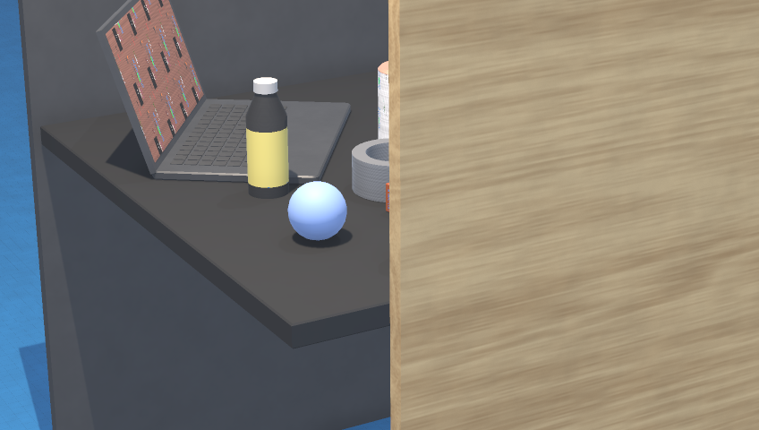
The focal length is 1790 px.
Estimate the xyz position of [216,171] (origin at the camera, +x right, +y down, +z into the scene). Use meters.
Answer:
(-0.210, -0.056, 2.302)

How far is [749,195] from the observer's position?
5.934 feet

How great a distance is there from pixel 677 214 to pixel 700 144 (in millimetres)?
73

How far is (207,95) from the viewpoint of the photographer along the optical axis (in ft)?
8.68

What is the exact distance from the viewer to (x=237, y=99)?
2.59m

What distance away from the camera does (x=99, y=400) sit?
2716 millimetres

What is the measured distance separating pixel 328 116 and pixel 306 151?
15.8cm

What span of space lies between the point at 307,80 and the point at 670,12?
1107mm

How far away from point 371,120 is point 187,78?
26.8 cm

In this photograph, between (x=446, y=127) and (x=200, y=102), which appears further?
(x=200, y=102)

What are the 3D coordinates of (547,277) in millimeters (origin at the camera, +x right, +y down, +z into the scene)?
(160, 59, 1710)

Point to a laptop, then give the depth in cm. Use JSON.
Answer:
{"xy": [184, 111], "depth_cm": 248.4}

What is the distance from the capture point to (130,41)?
233.9 cm

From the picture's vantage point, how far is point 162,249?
2.69m

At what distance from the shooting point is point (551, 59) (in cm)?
163.3

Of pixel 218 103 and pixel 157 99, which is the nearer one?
pixel 157 99

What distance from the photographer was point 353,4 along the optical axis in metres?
2.72

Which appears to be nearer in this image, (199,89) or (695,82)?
(695,82)
